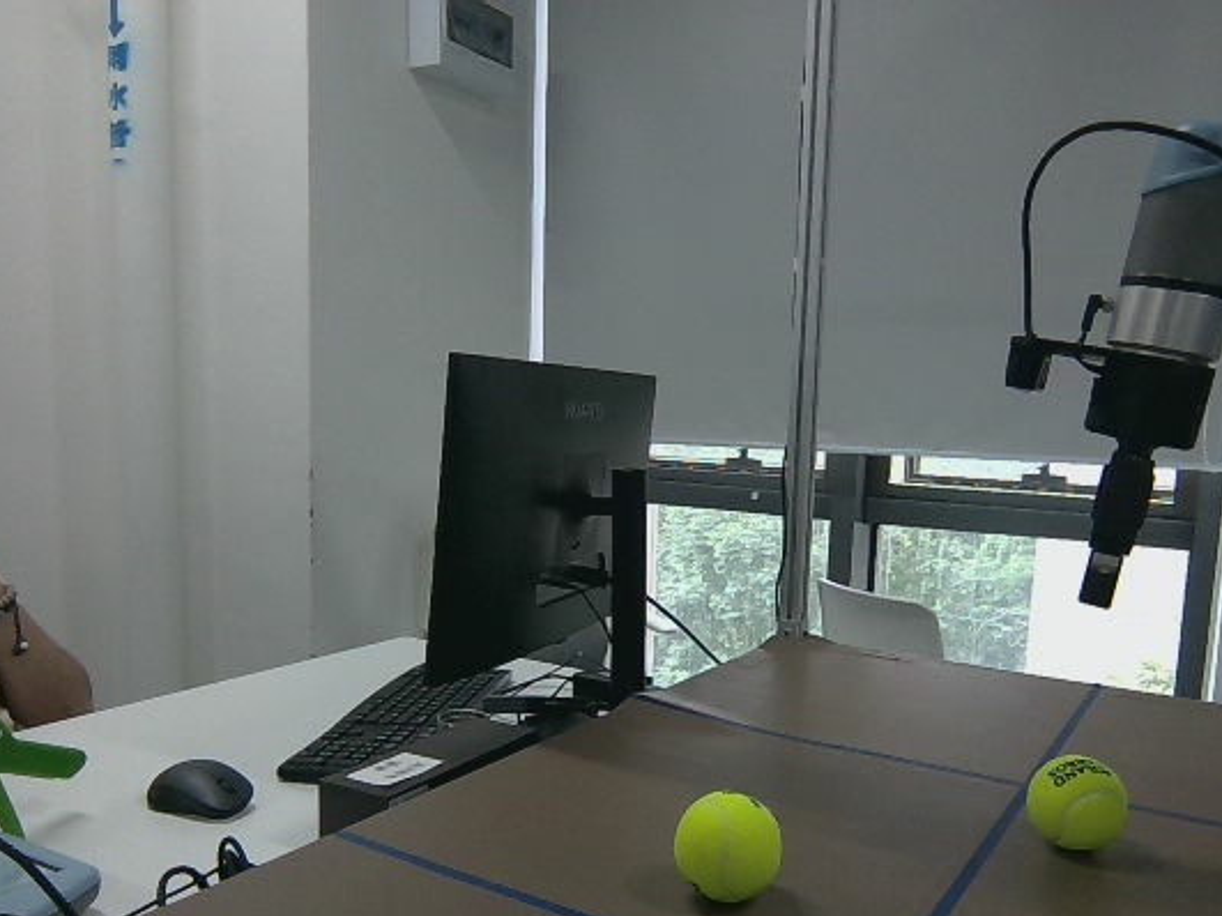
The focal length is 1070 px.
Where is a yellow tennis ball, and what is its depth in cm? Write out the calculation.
Pixel: (1075, 792)
Edges: (1027, 803), (1126, 803)
Apparent size = 1126 − 1027 = 99 px
Physical size ≈ 6.6 cm
Depth = focal length × physical size ÷ apparent size = 1070 × 6.6 ÷ 99 = 71.3 cm
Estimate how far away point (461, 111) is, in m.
2.593
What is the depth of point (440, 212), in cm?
256.2
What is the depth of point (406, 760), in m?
1.004
